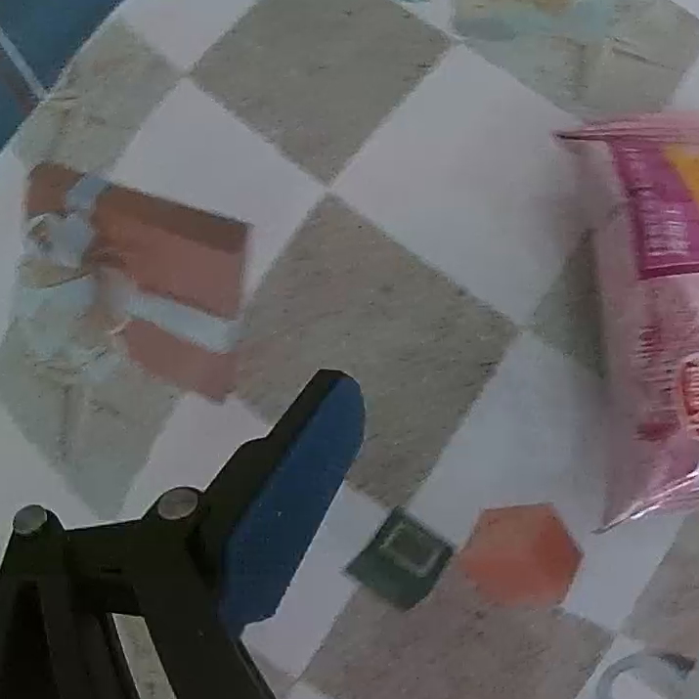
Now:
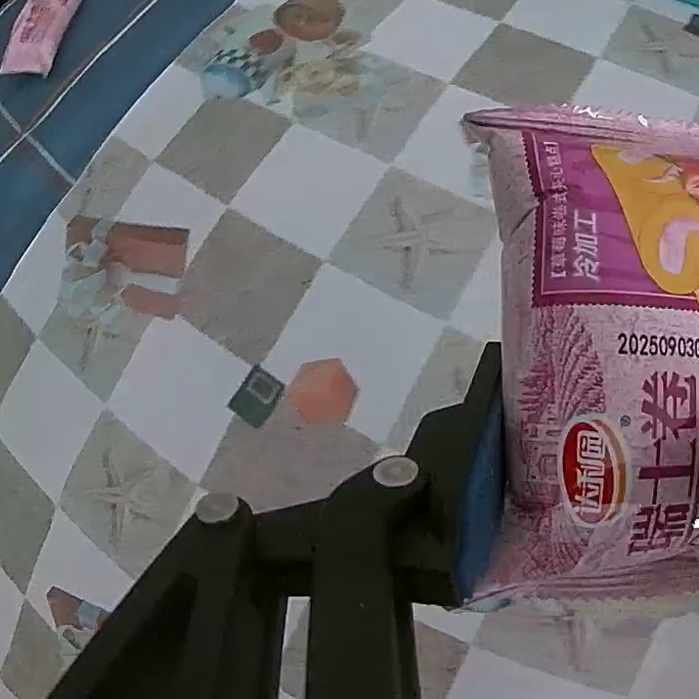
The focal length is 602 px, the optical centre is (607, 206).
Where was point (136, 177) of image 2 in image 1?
[149, 101]
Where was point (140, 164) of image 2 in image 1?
[158, 78]
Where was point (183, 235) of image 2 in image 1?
[238, 233]
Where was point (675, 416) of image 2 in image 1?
moved
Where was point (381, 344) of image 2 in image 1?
hidden
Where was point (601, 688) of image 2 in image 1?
out of view
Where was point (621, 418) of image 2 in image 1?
moved
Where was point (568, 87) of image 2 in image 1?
out of view
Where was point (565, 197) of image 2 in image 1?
moved
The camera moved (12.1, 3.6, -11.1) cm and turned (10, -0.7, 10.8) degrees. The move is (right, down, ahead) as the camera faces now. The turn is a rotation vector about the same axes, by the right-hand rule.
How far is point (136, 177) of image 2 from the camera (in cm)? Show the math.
Match in image 1: (149, 101)
Lens distortion: too large to triangulate
Depth ≈ 26.0 cm
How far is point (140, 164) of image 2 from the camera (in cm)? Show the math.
Match in image 1: (158, 78)
Lens distortion: too large to triangulate
Depth ≈ 26.5 cm
